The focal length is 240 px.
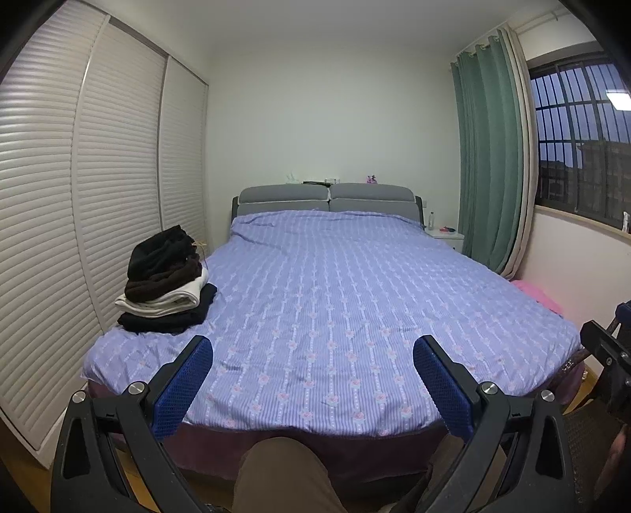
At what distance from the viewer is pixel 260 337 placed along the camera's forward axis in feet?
2.03

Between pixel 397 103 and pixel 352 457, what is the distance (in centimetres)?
289.7

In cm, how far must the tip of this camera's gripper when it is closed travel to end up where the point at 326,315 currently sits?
59.8

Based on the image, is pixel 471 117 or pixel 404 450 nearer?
pixel 404 450

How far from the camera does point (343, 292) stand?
855 millimetres

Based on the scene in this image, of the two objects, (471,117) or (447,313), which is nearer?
(447,313)

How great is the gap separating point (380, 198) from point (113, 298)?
2325 millimetres

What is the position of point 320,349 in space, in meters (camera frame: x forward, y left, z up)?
(0.579, -0.017, -0.199)

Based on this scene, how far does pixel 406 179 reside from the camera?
2.35 meters

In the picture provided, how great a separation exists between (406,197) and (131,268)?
2.29m

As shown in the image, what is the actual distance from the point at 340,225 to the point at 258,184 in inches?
44.24

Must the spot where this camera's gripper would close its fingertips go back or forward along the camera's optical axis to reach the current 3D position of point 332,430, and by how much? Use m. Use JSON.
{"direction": "forward", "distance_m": 0.245}

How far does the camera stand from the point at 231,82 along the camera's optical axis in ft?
6.71

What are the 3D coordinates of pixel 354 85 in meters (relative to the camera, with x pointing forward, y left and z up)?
(2.046, -0.449, 1.989)

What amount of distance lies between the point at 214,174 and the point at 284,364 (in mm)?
2478

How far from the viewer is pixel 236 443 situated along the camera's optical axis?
37.9cm

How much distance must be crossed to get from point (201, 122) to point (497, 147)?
116.85 inches

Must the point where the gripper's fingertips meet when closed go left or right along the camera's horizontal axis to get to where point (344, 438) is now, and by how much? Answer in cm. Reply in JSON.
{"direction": "right", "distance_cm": 6.0}

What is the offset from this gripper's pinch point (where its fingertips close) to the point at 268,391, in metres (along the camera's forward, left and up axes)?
(0.324, 0.094, -0.222)

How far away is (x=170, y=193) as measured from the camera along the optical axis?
1.73 meters

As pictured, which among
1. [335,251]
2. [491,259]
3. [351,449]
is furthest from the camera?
[491,259]

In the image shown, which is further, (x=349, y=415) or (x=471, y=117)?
(x=471, y=117)

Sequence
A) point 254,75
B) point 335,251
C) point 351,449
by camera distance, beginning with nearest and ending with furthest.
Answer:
point 351,449
point 335,251
point 254,75

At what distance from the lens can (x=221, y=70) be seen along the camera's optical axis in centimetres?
197.9

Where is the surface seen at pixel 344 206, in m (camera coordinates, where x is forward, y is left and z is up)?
(2.170, -0.283, 0.567)

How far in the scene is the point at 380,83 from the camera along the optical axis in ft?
6.62

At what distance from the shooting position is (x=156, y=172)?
1504mm
